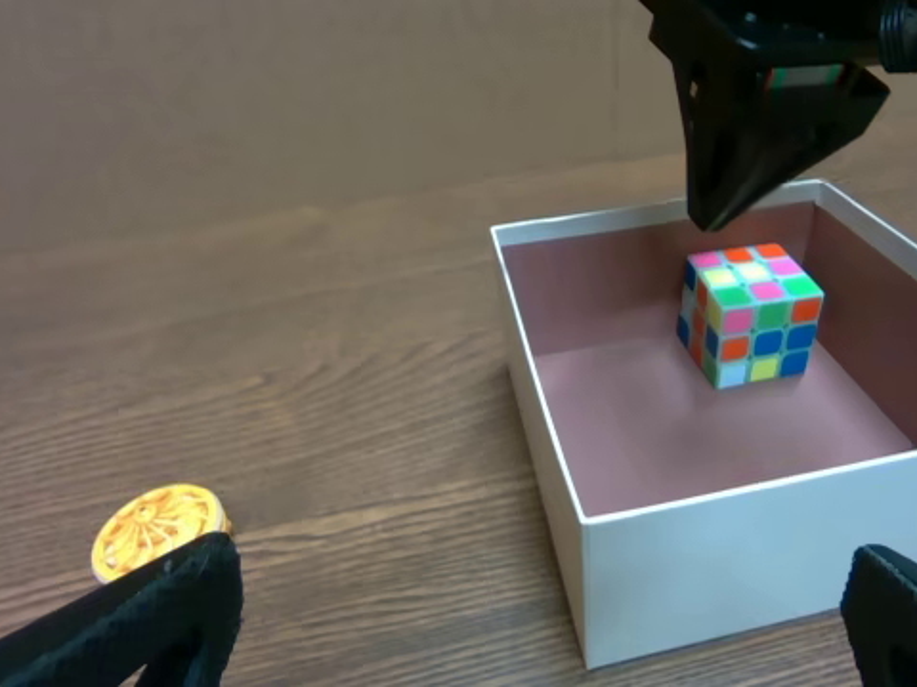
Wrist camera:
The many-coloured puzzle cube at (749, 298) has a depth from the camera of 0.32 m.
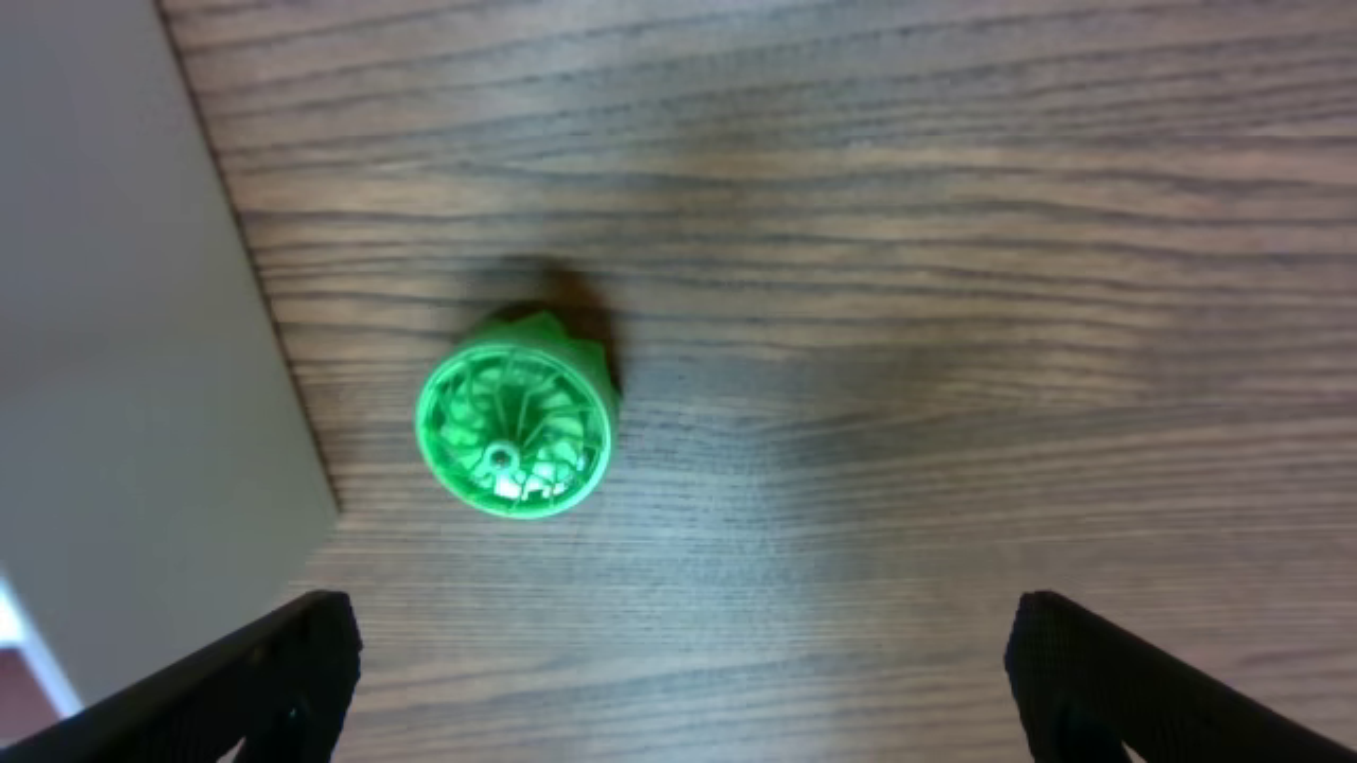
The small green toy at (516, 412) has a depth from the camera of 0.17 m.
